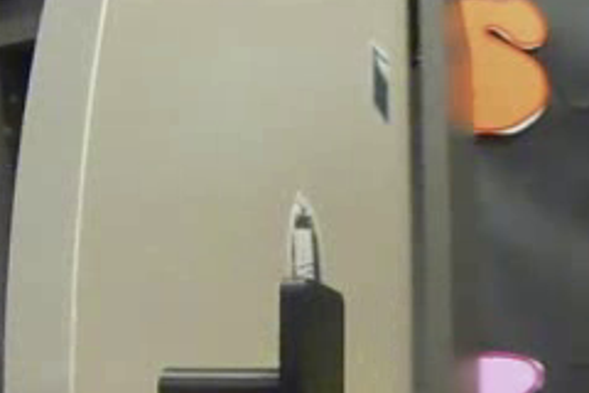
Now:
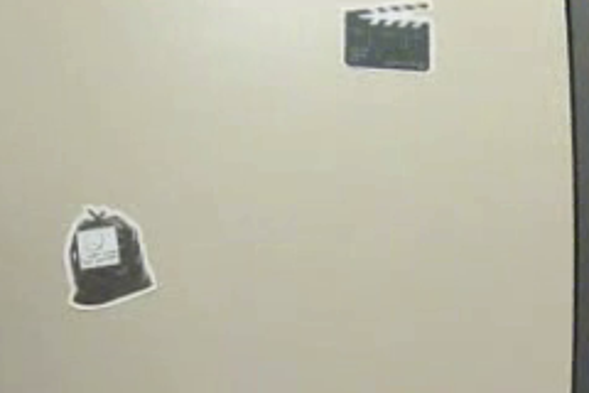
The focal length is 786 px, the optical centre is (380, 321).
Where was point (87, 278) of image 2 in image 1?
moved
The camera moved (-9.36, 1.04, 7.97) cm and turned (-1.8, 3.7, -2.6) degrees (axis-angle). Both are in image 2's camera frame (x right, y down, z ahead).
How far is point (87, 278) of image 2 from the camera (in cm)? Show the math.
Same point in image 1: it moved, so can't triangulate
Depth by eye ≈ 32.5 cm
